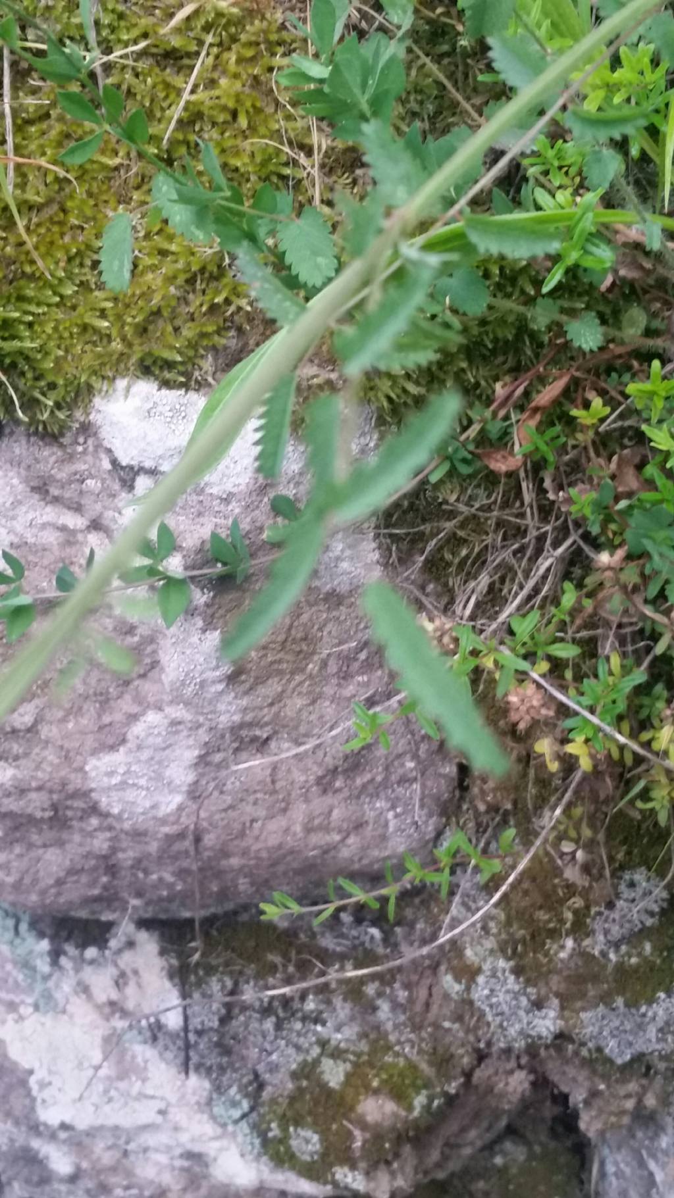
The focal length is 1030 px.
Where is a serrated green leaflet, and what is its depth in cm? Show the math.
Location: (431, 678)
Edges: (366, 587), (498, 774)
Span in pixels = √((498 − 366)² + (774 − 587)²) = 229 px
Real span ≈ 2.7 cm
Depth = focal length × real span ÷ span in pixels = 1030 × 2.7 ÷ 229 = 12.1 cm
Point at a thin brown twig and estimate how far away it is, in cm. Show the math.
Location: (188, 87)
Edges: (163, 145), (214, 29)
Span in pixels = √((214 − 163)² + (145 − 29)²) = 127 px
Real span ≈ 2.9 cm
Depth = focal length × real span ÷ span in pixels = 1030 × 2.9 ÷ 127 = 23.5 cm
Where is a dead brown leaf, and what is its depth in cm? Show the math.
Location: (542, 405)
Edges: (518, 437), (570, 370)
Span in pixels = √((570 − 518)² + (437 − 370)²) = 85 px
Real span ≈ 2.0 cm
Depth = focal length × real span ÷ span in pixels = 1030 × 2.0 ÷ 85 = 24.2 cm
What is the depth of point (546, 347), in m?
0.249
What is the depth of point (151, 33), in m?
0.237
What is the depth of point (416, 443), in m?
0.130
